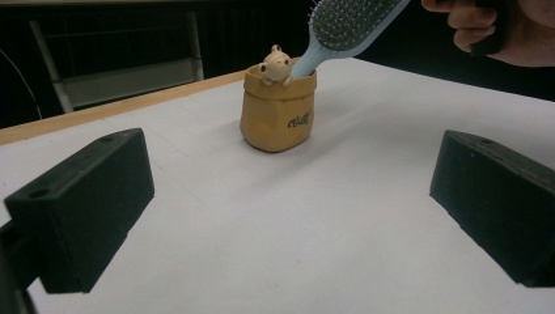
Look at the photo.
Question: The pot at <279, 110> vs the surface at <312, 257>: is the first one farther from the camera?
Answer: Yes

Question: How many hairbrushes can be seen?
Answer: One

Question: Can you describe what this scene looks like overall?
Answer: A white tabletop is seen from between two dark gripper jaws. Toward the back stands a yellowish-brown, sack-shaped container with a small animal figure at its rim and a light blue hairbrush sticking out. Part of a person's hand shows at the upper right, and the background is dark.

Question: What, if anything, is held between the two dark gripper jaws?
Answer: Nothing

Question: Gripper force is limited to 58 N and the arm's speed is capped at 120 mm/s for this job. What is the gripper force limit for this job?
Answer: 58 N

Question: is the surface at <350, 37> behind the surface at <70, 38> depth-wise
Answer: No

